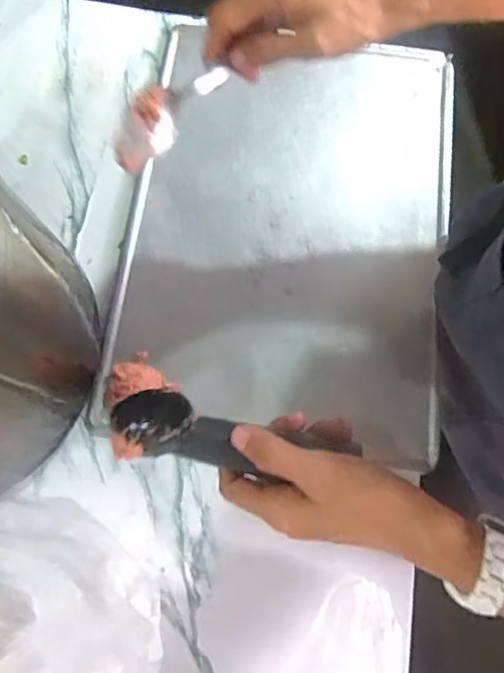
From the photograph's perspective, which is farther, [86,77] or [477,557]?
[86,77]

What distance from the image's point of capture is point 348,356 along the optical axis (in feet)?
1.950

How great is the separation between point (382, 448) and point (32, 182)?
0.447m

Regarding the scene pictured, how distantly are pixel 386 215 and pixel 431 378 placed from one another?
173 mm

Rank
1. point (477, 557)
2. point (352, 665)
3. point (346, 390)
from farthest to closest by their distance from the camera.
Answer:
point (346, 390) > point (352, 665) > point (477, 557)

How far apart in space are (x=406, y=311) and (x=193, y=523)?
281 mm

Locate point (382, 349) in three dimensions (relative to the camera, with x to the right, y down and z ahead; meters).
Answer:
(0.130, 0.006, 0.587)

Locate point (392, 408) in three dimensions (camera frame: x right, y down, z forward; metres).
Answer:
(0.137, 0.062, 0.585)

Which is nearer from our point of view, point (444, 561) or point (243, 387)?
point (444, 561)

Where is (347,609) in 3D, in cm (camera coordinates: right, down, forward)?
(7.8, 20.5, 51.2)

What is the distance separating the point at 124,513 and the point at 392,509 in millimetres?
309

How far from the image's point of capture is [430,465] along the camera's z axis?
576 millimetres

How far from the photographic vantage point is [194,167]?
60.5cm

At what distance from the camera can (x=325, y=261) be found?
0.609 metres

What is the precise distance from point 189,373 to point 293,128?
0.942 ft

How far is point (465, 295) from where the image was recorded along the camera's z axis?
1.603ft

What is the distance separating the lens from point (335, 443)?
39.3cm

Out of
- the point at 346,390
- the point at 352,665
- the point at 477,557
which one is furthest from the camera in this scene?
the point at 346,390

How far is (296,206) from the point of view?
616 millimetres

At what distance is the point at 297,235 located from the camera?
0.614m

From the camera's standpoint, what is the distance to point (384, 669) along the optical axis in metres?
0.504

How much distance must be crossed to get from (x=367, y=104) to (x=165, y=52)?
245 mm

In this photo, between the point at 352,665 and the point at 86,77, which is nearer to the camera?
the point at 352,665
